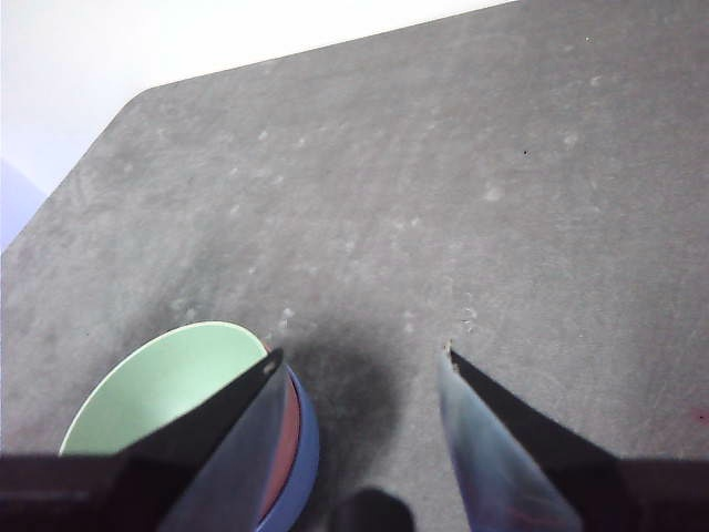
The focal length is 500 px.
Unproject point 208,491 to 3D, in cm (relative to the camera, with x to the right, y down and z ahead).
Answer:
(-2.4, 3.6, 7.9)

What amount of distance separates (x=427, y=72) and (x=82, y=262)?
0.515 metres

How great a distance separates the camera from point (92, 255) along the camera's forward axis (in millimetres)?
674

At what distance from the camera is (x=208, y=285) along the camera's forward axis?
0.543 meters

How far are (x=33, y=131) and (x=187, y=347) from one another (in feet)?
3.227

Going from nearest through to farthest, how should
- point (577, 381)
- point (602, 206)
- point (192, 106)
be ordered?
1. point (577, 381)
2. point (602, 206)
3. point (192, 106)

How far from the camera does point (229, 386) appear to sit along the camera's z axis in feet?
0.342

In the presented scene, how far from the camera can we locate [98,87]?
99.4 centimetres

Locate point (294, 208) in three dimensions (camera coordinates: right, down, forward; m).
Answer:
(-0.079, -0.063, 0.565)

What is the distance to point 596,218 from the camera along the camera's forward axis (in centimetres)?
40.1

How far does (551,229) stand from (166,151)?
23.70 inches

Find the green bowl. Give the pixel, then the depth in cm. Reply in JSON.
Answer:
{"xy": [166, 381], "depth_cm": 36.7}

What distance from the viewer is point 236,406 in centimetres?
9.5

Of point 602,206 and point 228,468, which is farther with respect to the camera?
point 602,206

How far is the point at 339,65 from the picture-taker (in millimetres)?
724

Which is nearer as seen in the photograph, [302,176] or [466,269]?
[466,269]

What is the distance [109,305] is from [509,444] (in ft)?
1.972

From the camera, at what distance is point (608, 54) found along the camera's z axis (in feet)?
1.675
